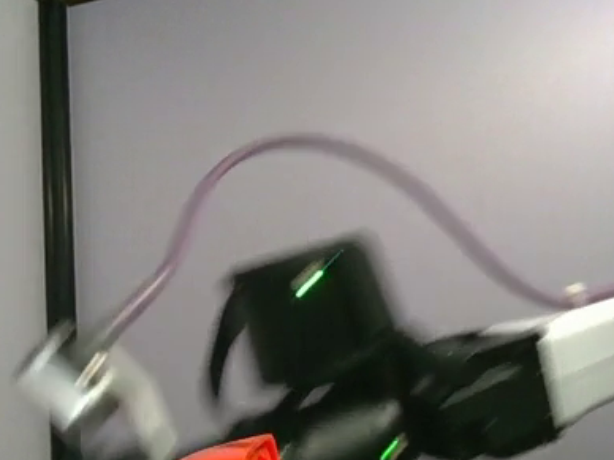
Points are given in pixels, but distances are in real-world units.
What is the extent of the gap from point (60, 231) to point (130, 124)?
0.594 feet

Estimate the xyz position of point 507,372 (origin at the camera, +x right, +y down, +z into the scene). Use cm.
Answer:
(9.5, 6.7, 31.8)

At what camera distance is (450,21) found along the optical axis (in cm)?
83.1

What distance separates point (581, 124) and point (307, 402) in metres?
0.59

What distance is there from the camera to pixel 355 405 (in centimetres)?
30.5

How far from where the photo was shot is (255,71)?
3.036 feet

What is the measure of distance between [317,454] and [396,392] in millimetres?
49

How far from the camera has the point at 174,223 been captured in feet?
3.12

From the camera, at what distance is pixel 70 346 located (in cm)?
29.3

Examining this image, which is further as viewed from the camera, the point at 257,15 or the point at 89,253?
the point at 89,253

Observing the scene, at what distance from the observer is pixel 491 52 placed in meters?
0.81

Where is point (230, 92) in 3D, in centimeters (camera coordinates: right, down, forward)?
(-10.1, -18.3, 93.6)

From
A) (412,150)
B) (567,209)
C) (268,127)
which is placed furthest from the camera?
(268,127)

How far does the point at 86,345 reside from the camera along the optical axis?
29.4 centimetres

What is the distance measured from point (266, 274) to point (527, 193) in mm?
551

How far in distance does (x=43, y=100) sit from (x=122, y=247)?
245mm

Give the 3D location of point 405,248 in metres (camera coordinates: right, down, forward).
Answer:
(0.120, 0.023, 0.825)

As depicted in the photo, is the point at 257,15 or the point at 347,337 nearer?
the point at 347,337

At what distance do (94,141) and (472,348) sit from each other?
80.6cm

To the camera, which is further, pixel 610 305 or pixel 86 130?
pixel 86 130

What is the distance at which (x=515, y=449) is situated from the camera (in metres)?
0.31

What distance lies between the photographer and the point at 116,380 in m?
0.28

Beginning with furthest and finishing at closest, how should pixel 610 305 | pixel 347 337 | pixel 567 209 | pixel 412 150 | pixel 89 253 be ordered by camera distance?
1. pixel 89 253
2. pixel 412 150
3. pixel 567 209
4. pixel 610 305
5. pixel 347 337
